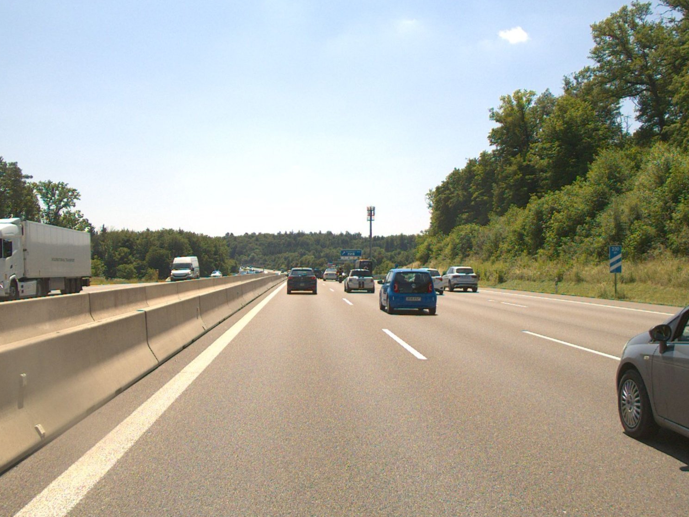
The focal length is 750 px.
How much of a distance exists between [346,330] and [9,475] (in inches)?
516

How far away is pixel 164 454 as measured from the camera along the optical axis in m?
6.10

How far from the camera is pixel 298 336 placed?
16.5m

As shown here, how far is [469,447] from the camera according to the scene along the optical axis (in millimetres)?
6480

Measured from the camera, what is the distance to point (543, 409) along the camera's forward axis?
27.2 ft

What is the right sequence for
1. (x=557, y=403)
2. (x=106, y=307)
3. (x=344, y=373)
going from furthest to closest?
(x=106, y=307), (x=344, y=373), (x=557, y=403)

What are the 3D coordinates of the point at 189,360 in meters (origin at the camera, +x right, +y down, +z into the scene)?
(-2.52, 1.59, 12.05)

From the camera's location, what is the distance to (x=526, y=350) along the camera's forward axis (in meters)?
14.2

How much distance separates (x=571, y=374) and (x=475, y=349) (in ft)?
11.2

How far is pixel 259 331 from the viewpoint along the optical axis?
58.0 feet

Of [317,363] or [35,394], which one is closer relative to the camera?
[35,394]

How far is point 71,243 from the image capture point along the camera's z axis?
4659cm

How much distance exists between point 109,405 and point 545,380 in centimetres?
582

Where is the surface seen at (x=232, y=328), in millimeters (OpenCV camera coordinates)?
(-2742, 1634, 18185)

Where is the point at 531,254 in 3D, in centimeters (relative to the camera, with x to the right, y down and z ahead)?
(1709, -33, 6880)

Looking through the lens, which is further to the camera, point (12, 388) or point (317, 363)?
point (317, 363)

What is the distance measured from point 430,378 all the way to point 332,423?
11.1 feet

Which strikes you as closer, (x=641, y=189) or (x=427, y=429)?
(x=427, y=429)

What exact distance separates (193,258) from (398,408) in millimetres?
66993

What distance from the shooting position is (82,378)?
7.74 m

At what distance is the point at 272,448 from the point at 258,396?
263 centimetres

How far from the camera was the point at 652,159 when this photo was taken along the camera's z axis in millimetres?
55303

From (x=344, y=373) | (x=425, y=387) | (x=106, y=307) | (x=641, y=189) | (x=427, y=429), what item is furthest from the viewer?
(x=641, y=189)
